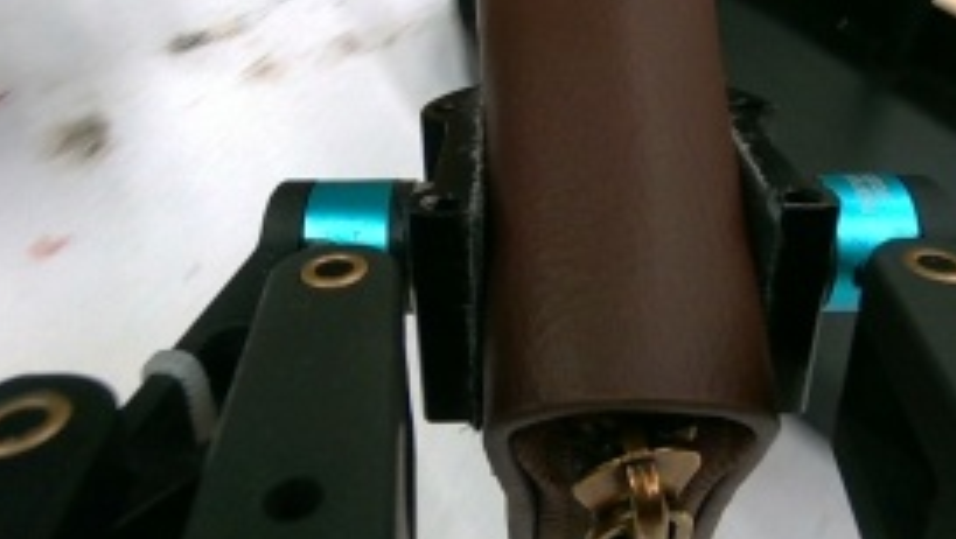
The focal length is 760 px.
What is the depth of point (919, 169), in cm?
26.2
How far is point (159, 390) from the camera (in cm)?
7.0
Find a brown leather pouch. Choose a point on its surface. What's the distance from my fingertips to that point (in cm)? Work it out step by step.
Where the fingertips would meet: pixel (591, 250), depth ~ 11.2 cm
Brown leather pouch: pixel (628, 351), depth ~ 8.0 cm
Forward = object depth - fingertip depth = 8.0 - 11.2 = -3.2 cm
Right of the fingertips ~ 0.1 cm
Down from the fingertips ~ 0.8 cm
Distance = sqrt(forward**2 + right**2 + down**2) = sqrt((-3.2)**2 + 0.1**2 + 0.8**2) = 3.3 cm
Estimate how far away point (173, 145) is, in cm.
29.4
